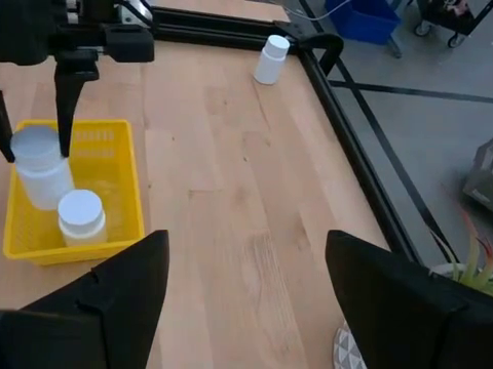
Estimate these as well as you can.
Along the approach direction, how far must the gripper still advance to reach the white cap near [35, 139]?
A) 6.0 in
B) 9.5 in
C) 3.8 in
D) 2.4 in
A) 6.0 in
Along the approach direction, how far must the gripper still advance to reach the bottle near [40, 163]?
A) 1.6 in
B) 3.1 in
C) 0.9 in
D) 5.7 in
D) 5.7 in
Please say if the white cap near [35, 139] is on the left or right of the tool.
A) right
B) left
B) left
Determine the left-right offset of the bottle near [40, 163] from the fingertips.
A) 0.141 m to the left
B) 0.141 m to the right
A) 0.141 m to the left
